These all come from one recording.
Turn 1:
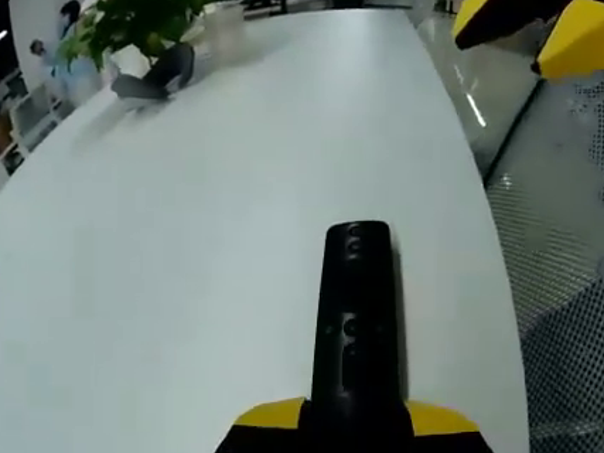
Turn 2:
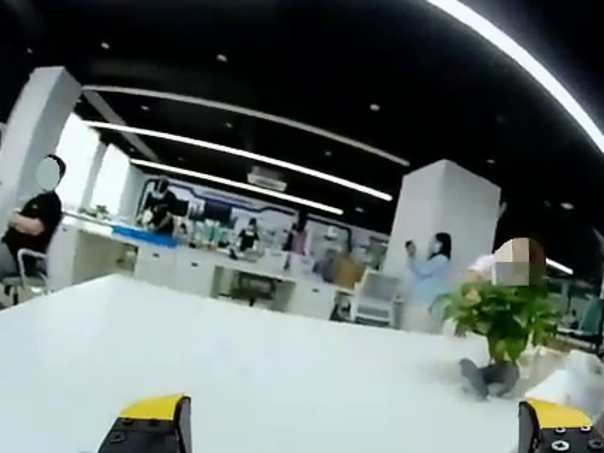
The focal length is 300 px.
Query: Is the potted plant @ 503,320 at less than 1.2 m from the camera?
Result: Yes
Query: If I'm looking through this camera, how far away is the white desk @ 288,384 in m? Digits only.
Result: 0.499
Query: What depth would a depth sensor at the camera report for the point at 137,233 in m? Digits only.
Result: 2.690
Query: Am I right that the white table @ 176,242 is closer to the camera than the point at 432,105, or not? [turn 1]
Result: Yes
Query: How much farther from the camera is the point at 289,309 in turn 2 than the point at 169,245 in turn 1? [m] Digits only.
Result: 2.557
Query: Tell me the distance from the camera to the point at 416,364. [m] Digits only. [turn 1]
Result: 0.124
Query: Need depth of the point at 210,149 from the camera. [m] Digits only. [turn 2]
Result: 4.976
